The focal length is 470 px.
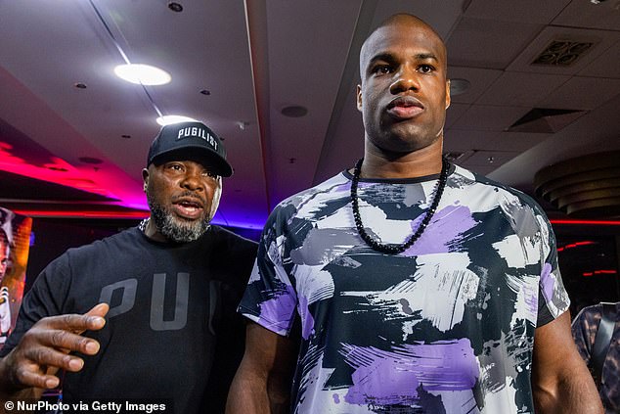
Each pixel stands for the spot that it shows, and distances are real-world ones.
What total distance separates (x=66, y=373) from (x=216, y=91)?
3.57m

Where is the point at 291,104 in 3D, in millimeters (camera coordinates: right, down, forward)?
(-191, -1084, 4918)

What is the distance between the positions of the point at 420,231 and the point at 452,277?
0.12 meters

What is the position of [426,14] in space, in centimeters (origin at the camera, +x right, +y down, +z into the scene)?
(86, -141, 341)

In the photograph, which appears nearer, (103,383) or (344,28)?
(103,383)

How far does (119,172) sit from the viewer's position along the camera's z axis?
301 inches

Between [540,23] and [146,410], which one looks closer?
[146,410]

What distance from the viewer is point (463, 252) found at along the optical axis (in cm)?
95

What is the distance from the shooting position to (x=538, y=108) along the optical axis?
486cm

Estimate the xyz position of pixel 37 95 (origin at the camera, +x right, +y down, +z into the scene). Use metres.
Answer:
(-2.72, -1.11, 4.65)

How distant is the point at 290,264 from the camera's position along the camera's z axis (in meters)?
1.03

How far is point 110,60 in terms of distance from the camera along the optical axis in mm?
3977

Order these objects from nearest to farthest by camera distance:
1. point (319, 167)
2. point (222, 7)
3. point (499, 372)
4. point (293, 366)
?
point (499, 372)
point (293, 366)
point (222, 7)
point (319, 167)

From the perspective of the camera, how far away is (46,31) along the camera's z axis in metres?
3.52

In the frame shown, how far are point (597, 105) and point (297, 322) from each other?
4990 mm

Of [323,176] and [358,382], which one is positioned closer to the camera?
[358,382]

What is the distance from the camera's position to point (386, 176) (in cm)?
112

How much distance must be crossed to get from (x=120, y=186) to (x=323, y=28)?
20.7ft

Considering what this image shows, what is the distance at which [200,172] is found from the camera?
1582 millimetres

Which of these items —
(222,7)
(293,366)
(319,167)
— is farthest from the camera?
(319,167)

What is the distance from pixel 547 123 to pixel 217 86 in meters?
3.70

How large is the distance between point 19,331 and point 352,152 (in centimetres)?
555

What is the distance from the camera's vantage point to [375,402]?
891 mm
